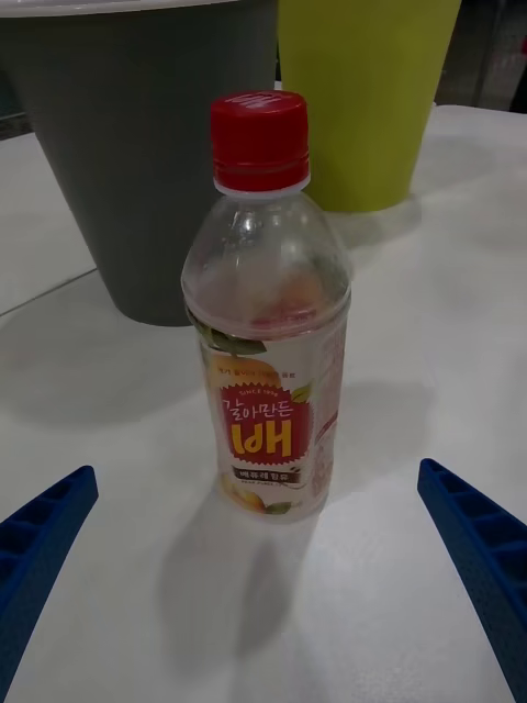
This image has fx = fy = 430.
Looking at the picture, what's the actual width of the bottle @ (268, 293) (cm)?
I'd estimate 6.3 cm.
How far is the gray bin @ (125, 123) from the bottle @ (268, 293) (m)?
It's about 0.182 m.
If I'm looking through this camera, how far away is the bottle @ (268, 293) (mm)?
Roughly 149 mm.
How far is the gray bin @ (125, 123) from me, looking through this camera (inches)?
10.2 in or so.
